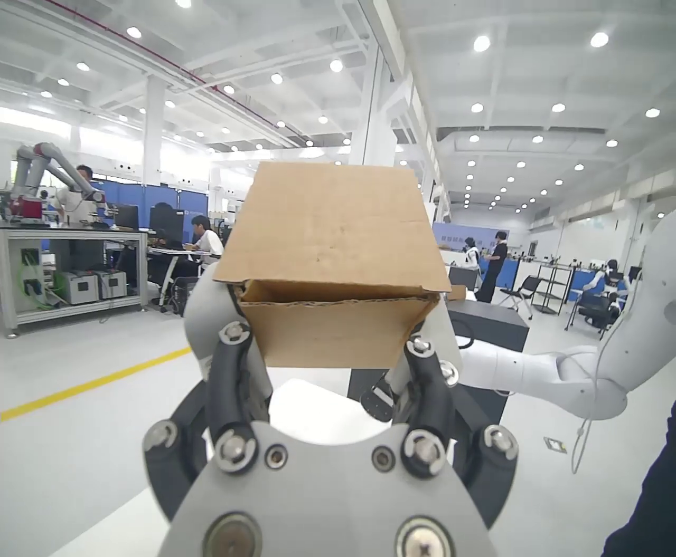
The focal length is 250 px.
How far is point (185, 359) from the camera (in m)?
2.047
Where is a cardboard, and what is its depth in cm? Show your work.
Position in the image: (331, 256)
Opposite edges: (218, 263), (445, 267)
Span in the image = √((445 − 218)² + (267 − 263)²) = 227 px
Physical span ≈ 8.4 cm
Depth = focal length × physical span ÷ span in the image = 250 × 8.4 ÷ 227 = 9.3 cm
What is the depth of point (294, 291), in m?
0.094
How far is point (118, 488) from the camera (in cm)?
99.5
